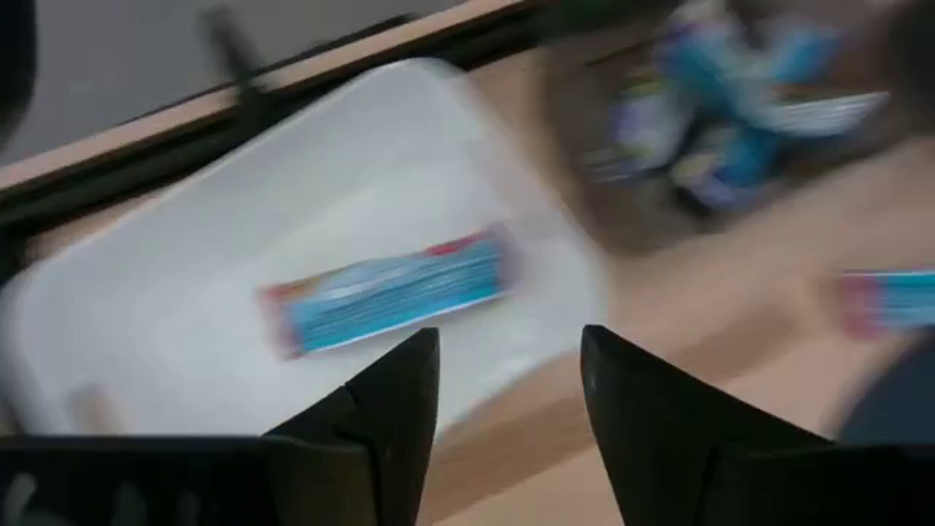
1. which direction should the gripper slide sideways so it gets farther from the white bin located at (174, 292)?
right
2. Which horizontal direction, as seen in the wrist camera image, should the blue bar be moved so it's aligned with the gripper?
right
